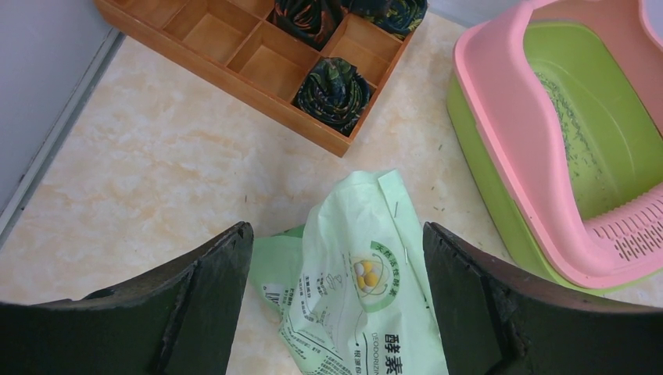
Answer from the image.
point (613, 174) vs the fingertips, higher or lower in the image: Higher.
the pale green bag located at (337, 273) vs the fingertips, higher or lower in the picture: Lower.
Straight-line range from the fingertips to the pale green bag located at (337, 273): 13 cm.
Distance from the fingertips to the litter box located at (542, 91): 32 cm.
